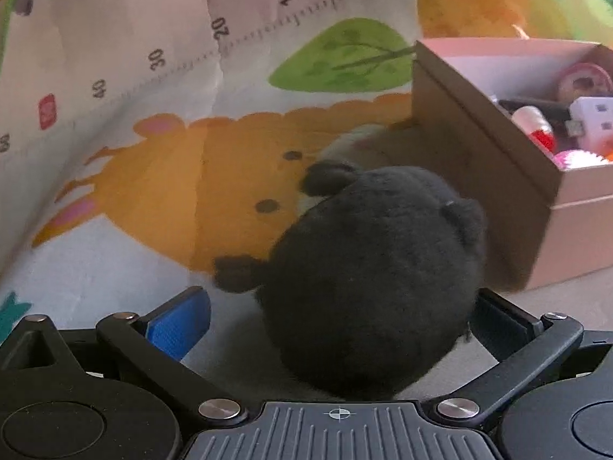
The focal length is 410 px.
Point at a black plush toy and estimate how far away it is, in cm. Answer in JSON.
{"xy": [368, 286], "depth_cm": 11.6}
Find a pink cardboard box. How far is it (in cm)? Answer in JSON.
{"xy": [558, 225], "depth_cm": 15.3}
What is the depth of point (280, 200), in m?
0.251
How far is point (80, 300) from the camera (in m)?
0.178
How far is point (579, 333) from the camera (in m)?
0.082
